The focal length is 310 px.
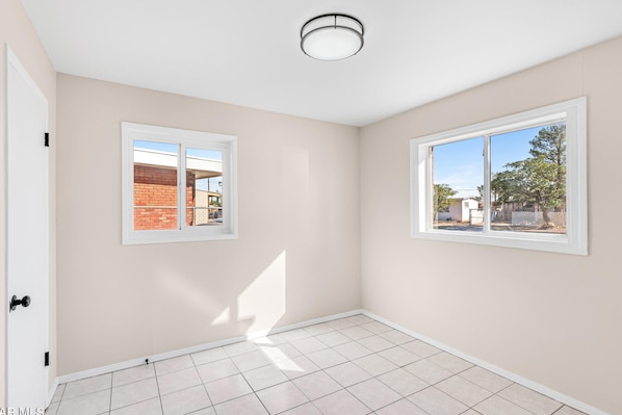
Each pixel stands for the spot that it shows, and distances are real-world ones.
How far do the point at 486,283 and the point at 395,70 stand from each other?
6.71 feet

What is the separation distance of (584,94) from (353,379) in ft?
9.15

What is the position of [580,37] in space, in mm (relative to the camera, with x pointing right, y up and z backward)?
(1797, 1130, -2106)

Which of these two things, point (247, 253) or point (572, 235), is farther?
point (247, 253)

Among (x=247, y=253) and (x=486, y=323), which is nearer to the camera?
(x=486, y=323)

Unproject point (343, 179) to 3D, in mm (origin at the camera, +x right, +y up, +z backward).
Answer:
(436, 376, -4153)

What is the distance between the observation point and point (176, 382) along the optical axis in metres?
2.52

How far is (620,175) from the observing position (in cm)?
208

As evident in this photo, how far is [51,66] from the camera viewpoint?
2.34 meters

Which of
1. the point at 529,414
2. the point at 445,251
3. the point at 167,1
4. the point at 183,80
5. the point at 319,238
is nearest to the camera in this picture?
the point at 167,1

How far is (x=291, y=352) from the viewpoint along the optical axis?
10.2 feet

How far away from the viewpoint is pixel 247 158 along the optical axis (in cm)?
338

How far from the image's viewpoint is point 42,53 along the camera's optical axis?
82.3 inches

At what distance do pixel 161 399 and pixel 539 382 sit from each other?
2931 millimetres

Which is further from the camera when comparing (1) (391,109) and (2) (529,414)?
(1) (391,109)

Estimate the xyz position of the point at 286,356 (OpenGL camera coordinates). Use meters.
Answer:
(-0.24, -1.47, -3.01)

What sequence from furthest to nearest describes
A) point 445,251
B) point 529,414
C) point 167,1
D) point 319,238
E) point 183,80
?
point 319,238 → point 445,251 → point 183,80 → point 529,414 → point 167,1

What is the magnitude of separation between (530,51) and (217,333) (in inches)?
144

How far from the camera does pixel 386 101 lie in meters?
3.27

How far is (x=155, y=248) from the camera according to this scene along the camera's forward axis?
113 inches

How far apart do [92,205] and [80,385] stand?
58.0 inches

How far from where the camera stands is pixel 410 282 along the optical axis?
3.56 m

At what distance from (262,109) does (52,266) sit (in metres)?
2.43
